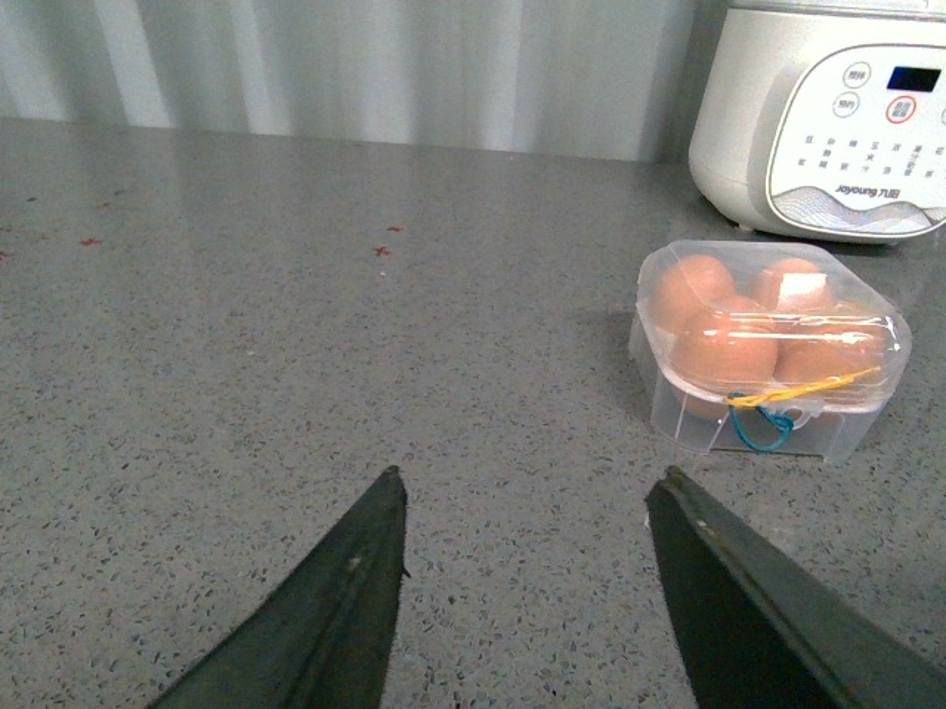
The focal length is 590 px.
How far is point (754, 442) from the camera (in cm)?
25.9
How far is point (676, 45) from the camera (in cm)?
66.4
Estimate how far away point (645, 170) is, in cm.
69.7
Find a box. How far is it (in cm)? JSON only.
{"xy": [766, 350], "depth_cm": 24.2}
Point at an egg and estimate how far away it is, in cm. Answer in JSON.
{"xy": [698, 279], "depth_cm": 28.2}
